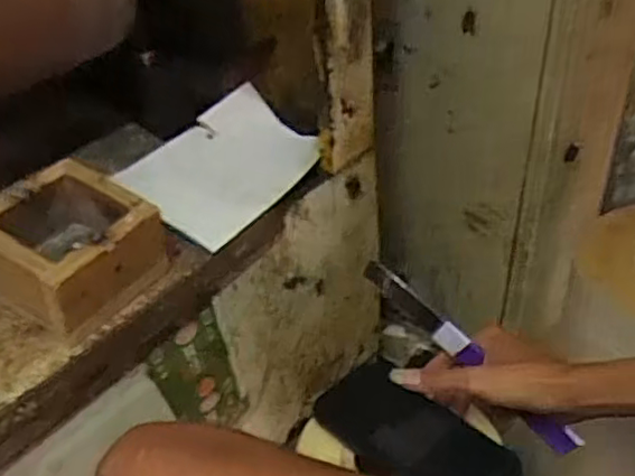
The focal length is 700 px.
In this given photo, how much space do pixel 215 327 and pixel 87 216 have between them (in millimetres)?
169

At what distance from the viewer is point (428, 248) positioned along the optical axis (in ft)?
3.568

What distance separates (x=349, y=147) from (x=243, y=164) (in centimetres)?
12.2

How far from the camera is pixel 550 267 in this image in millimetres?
1012

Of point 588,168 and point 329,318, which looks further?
point 588,168

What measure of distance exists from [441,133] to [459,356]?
491 millimetres

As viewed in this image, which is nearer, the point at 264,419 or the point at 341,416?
the point at 341,416

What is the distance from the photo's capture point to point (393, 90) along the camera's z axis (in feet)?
3.213

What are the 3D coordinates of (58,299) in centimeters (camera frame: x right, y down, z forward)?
(-20.5, 5.0, 55.2)

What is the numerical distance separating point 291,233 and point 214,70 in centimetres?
24.1

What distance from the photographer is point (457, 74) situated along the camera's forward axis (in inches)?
36.28

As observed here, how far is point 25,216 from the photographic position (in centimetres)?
65.1

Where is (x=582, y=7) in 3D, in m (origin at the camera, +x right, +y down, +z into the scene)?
(0.308, -0.266, 0.825)

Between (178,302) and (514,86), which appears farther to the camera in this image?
(514,86)

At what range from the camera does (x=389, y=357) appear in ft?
3.748

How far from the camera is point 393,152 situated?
106.1cm

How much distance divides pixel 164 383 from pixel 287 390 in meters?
0.219

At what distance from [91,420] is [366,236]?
412mm

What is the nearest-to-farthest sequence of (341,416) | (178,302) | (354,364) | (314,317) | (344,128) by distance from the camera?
(341,416), (178,302), (344,128), (314,317), (354,364)

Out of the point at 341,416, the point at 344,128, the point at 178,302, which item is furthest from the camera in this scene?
the point at 344,128

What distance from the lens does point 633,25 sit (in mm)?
907

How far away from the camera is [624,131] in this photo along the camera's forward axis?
40.23 inches

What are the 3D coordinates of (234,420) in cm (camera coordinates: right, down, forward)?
(-9.5, 21.1, 79.2)
